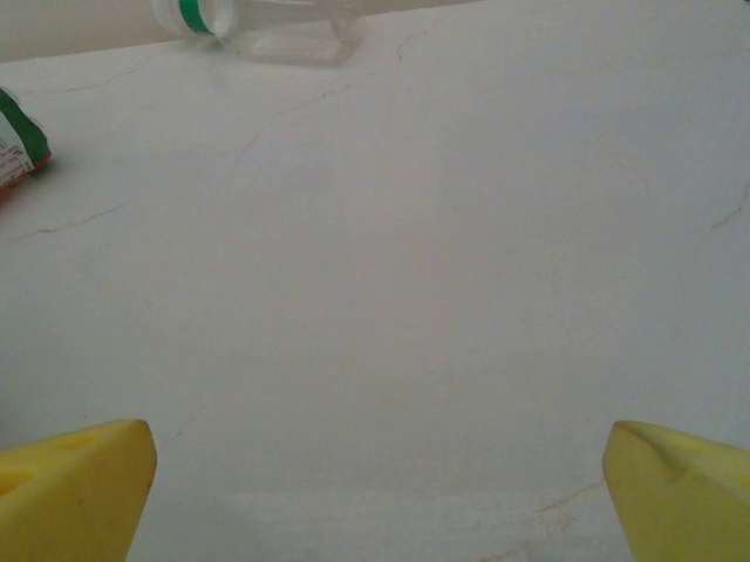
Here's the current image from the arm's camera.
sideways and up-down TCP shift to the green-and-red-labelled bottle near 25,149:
21.2cm left, 2.0cm up
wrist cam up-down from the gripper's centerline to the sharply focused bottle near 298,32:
8.6cm up
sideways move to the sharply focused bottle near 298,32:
6.6cm left
